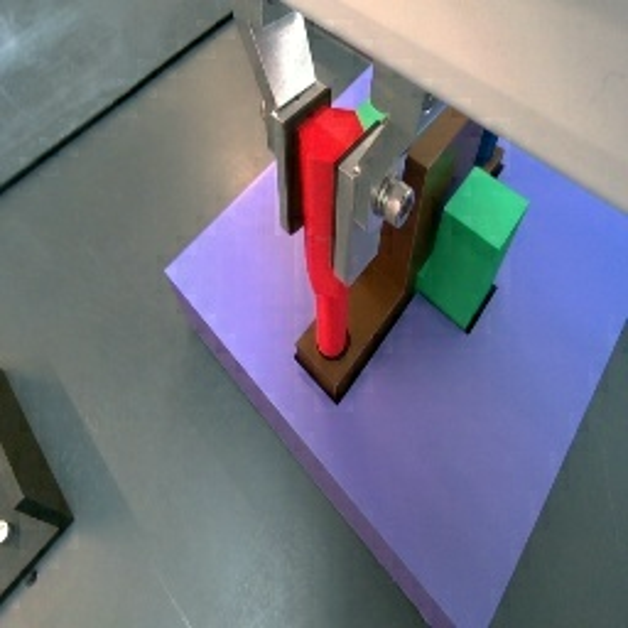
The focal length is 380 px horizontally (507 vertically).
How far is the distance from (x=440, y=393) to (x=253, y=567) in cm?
13.3

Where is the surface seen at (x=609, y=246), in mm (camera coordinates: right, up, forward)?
(190, 32, 238)

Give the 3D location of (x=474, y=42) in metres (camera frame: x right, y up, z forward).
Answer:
(0.028, 0.034, 0.063)

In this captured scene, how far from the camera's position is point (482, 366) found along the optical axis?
8.32 inches

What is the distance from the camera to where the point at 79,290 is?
0.32m

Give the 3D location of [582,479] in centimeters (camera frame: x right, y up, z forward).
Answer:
(17.1, -7.7, 23.5)

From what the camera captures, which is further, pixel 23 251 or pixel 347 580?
pixel 23 251

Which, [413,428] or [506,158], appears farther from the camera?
[506,158]

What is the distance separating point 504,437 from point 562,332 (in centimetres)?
6.4

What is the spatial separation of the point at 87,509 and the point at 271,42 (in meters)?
0.24

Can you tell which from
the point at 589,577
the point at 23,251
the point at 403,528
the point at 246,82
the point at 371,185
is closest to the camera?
the point at 371,185

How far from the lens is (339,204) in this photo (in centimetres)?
12.6

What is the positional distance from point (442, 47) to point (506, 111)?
0.01 m

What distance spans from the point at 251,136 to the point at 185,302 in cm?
18.5

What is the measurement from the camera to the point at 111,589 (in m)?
0.23

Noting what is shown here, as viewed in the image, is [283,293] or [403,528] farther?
[283,293]

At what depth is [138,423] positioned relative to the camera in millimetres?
268

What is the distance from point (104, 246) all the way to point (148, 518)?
0.617ft

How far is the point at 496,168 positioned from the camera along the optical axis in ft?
0.86

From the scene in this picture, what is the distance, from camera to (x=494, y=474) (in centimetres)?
18.8

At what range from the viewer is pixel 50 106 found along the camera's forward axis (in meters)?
0.39

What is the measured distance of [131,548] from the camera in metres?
0.23

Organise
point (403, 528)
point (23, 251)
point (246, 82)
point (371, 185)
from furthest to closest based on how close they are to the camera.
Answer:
1. point (246, 82)
2. point (23, 251)
3. point (403, 528)
4. point (371, 185)
